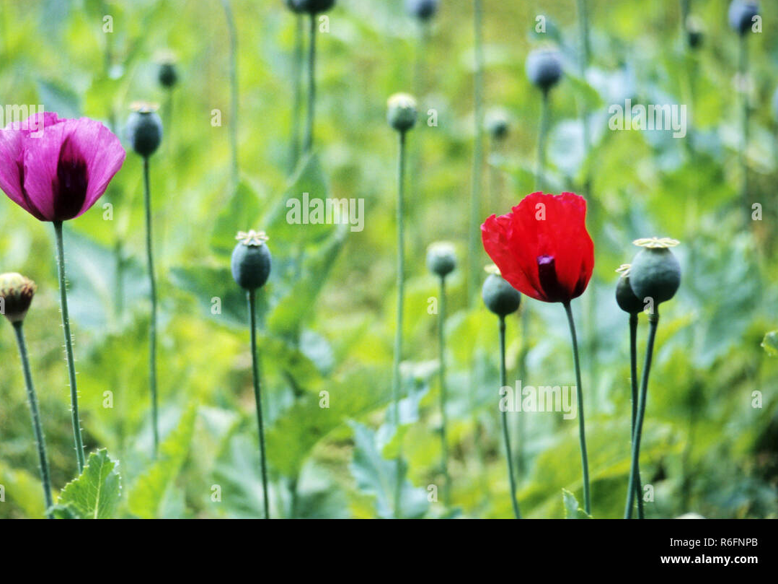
What distance separates the poppy seed pod located at 654,271 from the camera?
Answer:
852 millimeters
Need depth of the red poppy flower located at 543,246 from the camera.
Answer:
868 millimeters
For the purple poppy flower located at 52,162 and the poppy stem located at 400,315, which is farther from the camera?
Answer:
the poppy stem
